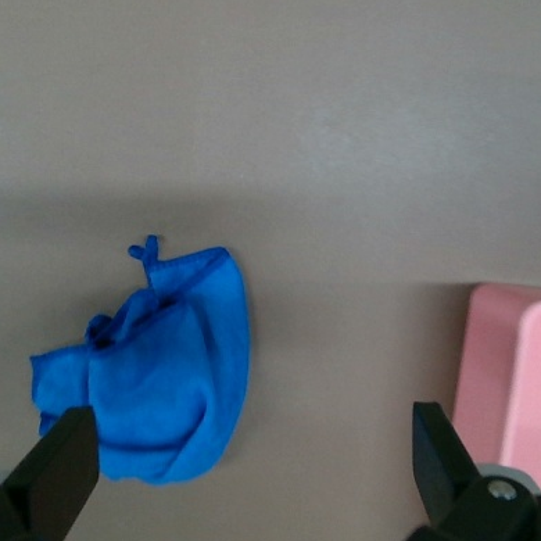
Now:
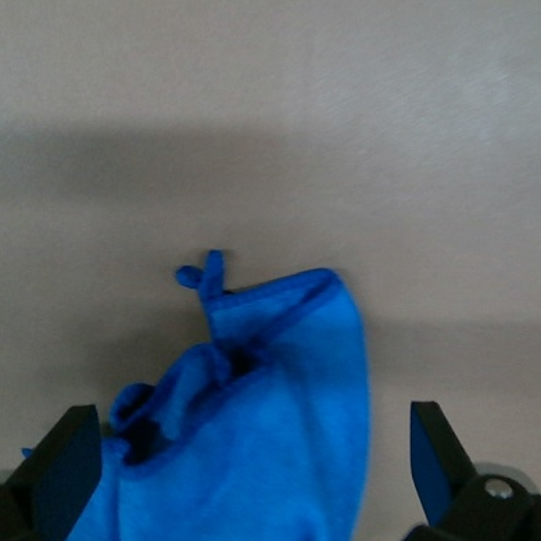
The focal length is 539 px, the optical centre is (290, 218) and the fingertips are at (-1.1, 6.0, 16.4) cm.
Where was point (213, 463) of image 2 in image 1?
[146, 359]
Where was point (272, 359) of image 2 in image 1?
[185, 301]
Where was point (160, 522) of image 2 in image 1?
[112, 388]
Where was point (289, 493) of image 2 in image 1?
[192, 376]
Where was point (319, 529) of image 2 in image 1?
[210, 399]
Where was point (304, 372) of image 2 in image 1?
[206, 310]
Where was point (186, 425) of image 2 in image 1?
[130, 333]
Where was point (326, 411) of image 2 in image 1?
[219, 333]
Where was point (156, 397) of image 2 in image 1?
[113, 324]
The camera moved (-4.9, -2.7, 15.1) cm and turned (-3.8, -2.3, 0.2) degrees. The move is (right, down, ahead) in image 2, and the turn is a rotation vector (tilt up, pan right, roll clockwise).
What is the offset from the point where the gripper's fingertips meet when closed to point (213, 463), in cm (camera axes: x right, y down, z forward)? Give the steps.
Same point in image 1: (146, 359)
Lens distortion: small
With the camera's turn undone = (146, 359) rotated by (3.8, 2.3, -0.2) degrees = (171, 321)
Parallax in y = 321 - 463 = -142 px
Pixels from centre = 321 - 218 = 103 px
Depth = (focal length * move down - pixels from centre * move ahead) / parallax = (539 * (-2.7) - 103 * 15.1) / (-142) = (-1455.3 - 1555.3) / (-142) = -3010.6 / (-142) = 21.2 cm
Right of the camera = (x - centre x) * depth / focal length = (213 - 290) * 21.2 / 539 = -3.0 cm
Down from the camera = (y - centre y) * depth / focal length = (463 - 218) * 21.2 / 539 = 9.6 cm
Offset = (right, down, depth) - fingertips = (-3.0, 9.6, 21.2) - (-1.1, 6.0, 16.4) = (-1.9, 3.6, 4.8) cm
Is that point where the fingertips would close? no
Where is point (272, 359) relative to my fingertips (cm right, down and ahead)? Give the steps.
Same point in image 1: (185, 301)
Lens distortion: small
With the camera's turn undone = (185, 301) rotated by (3.8, 2.3, -0.2) degrees = (208, 265)
Parallax in y = 265 - 359 = -94 px
Pixels from centre = 265 - 218 = 47 px
Depth = (focal length * move down - pixels from centre * move ahead) / parallax = (539 * (-2.7) - 47 * 15.1) / (-94) = (-1455.3 - 709.7) / (-94) = -2165 / (-94) = 23.0 cm
Right of the camera = (x - centre x) * depth / focal length = (272 - 290) * 23.0 / 539 = -0.8 cm
Down from the camera = (y - centre y) * depth / focal length = (359 - 218) * 23.0 / 539 = 6.0 cm
Offset = (right, down, depth) - fingertips = (-0.8, 6.0, 23.0) - (-1.1, 6.0, 16.4) = (0.3, 0.0, 6.6) cm
Is that point where the fingertips would close? no
